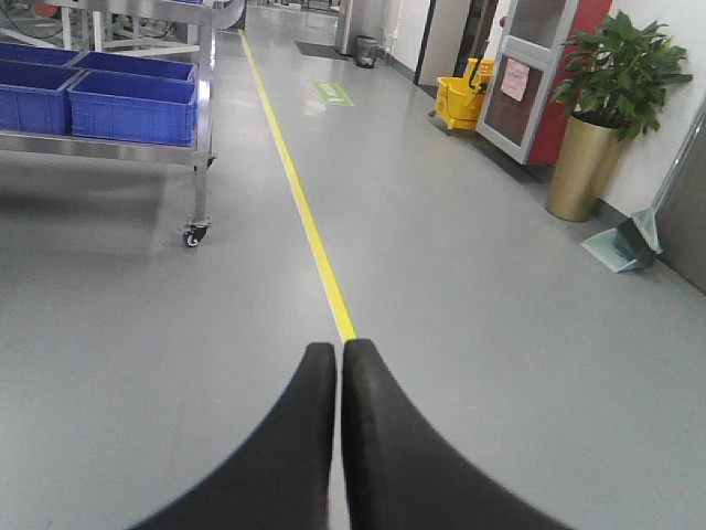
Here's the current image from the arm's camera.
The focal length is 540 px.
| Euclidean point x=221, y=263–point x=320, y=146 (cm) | 152.9 |
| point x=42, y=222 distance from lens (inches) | 81.9 |
